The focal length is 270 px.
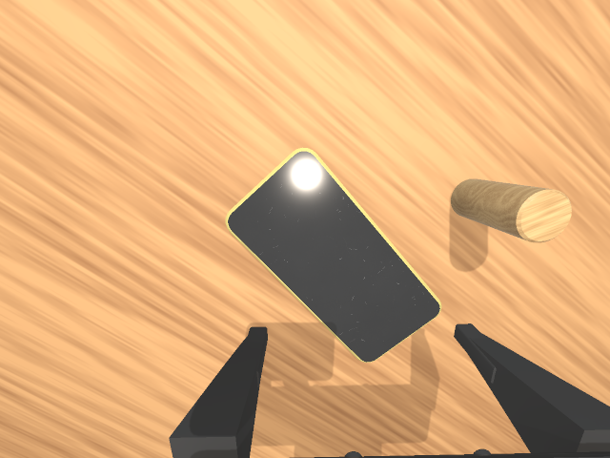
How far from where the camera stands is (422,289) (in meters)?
0.183

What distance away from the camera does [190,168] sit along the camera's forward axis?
6.57 inches

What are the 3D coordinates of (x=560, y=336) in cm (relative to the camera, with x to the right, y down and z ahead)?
(19.5, 8.2, 20.5)

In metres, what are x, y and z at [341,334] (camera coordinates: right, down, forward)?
(0.026, 0.075, 0.191)

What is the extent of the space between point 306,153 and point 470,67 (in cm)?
10.6

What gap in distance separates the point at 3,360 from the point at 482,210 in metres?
0.343

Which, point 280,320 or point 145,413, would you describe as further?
point 145,413

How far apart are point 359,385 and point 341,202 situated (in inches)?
5.88

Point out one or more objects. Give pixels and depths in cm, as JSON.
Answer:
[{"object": "phone", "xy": [333, 257], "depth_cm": 17.6}, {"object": "cylinder", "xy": [514, 208], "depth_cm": 12.3}]

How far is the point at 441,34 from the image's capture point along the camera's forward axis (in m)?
0.150

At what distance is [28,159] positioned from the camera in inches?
6.45

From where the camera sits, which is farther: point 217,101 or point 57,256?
point 57,256

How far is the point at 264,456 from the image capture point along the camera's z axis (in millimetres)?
232

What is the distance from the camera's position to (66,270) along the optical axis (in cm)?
18.3

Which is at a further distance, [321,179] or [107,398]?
[107,398]

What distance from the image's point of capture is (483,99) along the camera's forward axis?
0.160 m

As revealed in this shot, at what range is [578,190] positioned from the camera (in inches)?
6.90

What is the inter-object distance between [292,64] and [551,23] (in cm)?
14.6
